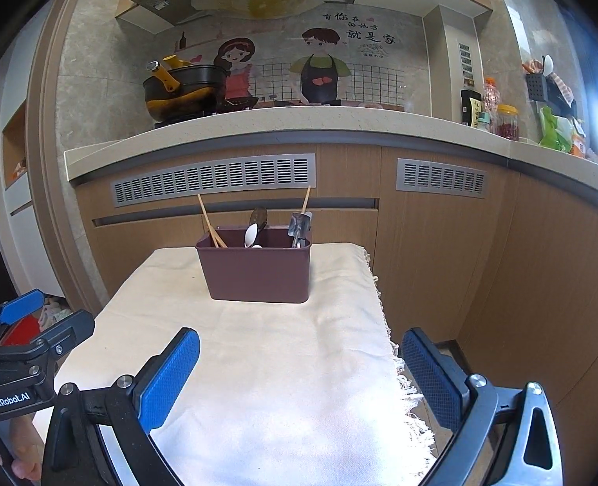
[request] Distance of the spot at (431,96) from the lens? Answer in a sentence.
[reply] In camera coordinates, the spot at (431,96) has a depth of 877 millimetres.
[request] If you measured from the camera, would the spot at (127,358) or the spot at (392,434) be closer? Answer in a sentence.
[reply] Measured from the camera, the closer of the spot at (127,358) and the spot at (392,434) is the spot at (392,434).
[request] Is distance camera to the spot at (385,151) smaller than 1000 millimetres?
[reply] Yes
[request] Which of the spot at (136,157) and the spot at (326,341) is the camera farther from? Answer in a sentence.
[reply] Between the spot at (326,341) and the spot at (136,157), the one that lies farther from the camera is the spot at (136,157).
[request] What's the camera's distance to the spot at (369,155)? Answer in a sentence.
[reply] Seen from the camera, the spot at (369,155) lies at a depth of 508 millimetres.
